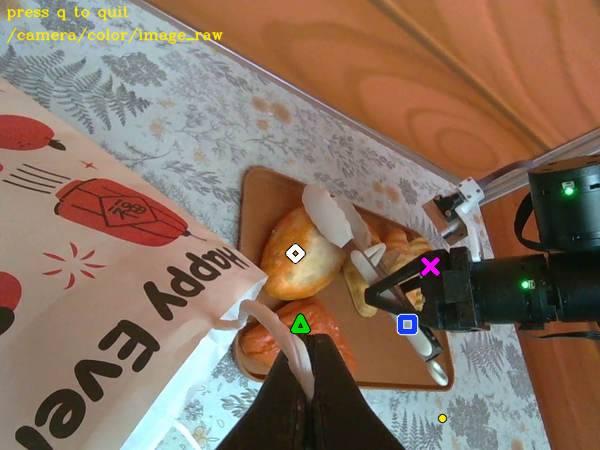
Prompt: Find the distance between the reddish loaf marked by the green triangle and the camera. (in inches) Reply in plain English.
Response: Depth: 15.5 in.

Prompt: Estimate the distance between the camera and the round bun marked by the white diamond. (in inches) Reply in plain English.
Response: Maybe 16.1 in.

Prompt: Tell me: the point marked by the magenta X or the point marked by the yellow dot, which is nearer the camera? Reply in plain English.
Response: The point marked by the magenta X is closer.

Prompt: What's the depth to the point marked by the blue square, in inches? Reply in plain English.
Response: It's roughly 13.1 in from the lens.

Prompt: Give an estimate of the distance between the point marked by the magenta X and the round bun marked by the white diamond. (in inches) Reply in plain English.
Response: 6.0 in or so.

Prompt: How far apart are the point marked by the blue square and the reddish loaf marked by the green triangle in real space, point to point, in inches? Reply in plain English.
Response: Close to 4.5 in.

